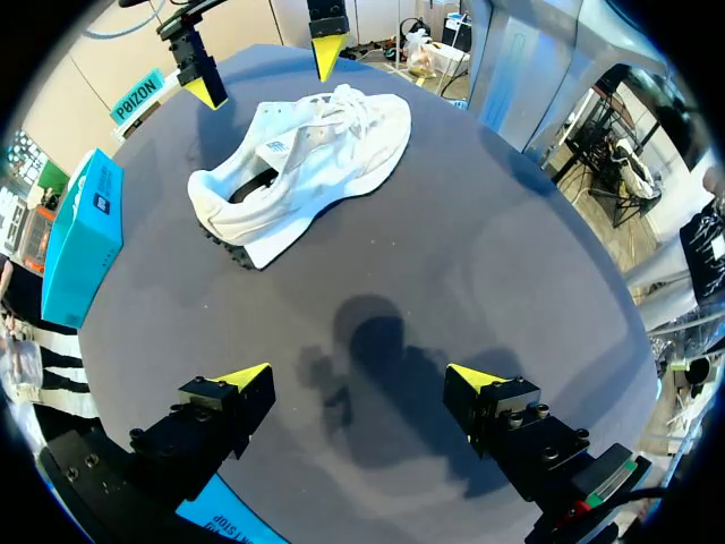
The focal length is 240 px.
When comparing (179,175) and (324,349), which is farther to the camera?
(179,175)

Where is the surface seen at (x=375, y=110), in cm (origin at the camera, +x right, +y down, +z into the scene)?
(1.7, -18.4, 21.7)

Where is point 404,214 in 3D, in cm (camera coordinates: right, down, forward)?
(5.1, -7.1, 26.3)

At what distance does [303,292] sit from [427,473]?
240 mm

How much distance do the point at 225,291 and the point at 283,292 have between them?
78 millimetres

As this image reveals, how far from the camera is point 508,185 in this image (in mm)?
267

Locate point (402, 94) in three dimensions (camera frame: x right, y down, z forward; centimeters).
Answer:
(7.5, -32.7, 33.2)

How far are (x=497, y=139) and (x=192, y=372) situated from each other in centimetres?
55.3

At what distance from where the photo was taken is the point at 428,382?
213 millimetres

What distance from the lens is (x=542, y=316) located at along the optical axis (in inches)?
8.62

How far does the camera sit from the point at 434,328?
22.8 cm

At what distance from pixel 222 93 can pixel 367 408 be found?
0.311 m

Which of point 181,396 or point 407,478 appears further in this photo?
point 407,478

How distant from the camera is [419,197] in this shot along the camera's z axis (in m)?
0.268

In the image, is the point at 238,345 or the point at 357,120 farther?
the point at 238,345

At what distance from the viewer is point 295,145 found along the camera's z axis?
172mm

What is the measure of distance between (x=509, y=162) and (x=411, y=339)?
295mm

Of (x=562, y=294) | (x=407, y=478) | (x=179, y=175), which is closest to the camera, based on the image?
(x=407, y=478)

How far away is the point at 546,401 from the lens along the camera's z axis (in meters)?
0.190

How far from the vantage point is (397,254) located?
0.823ft

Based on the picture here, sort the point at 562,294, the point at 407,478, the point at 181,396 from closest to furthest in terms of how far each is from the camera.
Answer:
the point at 181,396
the point at 407,478
the point at 562,294

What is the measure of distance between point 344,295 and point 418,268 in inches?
3.20

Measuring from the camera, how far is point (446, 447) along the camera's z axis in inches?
7.53
